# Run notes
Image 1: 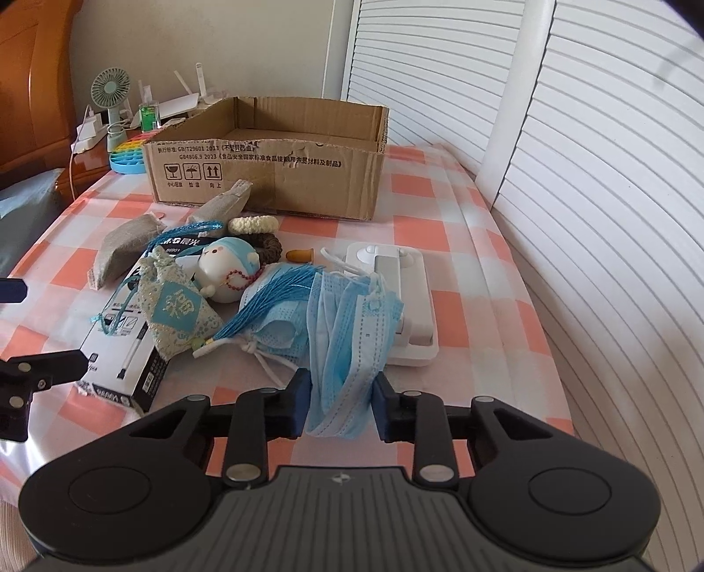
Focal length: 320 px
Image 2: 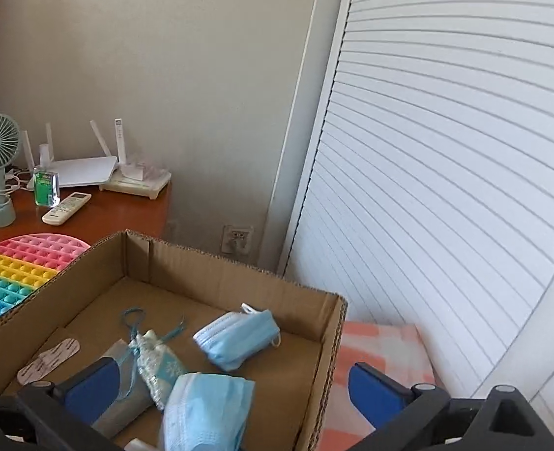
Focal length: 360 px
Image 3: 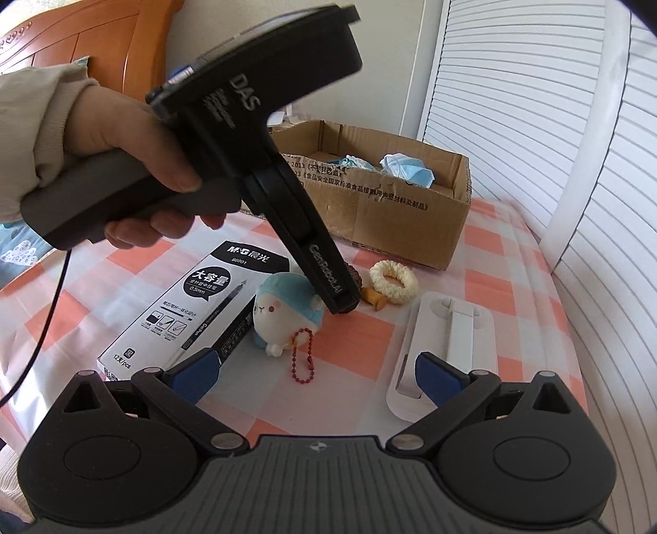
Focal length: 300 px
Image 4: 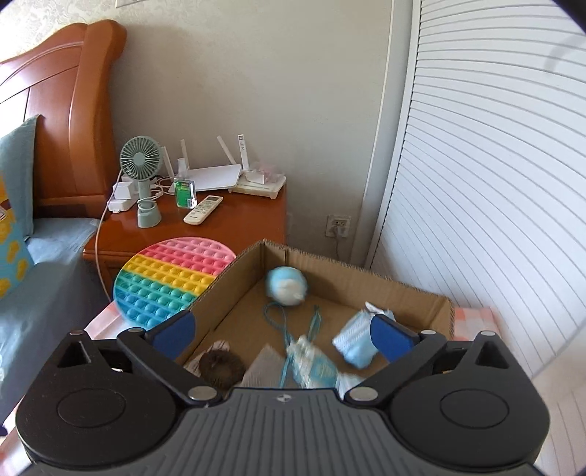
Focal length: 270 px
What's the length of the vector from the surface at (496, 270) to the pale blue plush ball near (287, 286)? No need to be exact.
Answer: 14 in
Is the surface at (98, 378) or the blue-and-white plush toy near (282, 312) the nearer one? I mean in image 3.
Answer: the surface at (98, 378)
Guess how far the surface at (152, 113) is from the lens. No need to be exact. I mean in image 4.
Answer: 28 in
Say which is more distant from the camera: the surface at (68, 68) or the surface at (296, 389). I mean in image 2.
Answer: the surface at (68, 68)
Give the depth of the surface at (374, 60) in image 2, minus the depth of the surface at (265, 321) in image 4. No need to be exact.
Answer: 12 in
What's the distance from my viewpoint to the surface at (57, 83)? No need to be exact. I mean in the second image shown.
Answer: 29 in
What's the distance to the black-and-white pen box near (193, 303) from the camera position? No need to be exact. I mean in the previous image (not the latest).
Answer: 8 in
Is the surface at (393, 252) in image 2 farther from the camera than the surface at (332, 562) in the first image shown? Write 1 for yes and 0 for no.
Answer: 1
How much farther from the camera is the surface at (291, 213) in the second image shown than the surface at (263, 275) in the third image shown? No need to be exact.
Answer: 31 in
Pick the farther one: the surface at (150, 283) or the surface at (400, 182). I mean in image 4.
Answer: the surface at (400, 182)
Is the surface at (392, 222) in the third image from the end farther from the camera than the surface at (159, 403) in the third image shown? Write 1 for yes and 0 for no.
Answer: 1
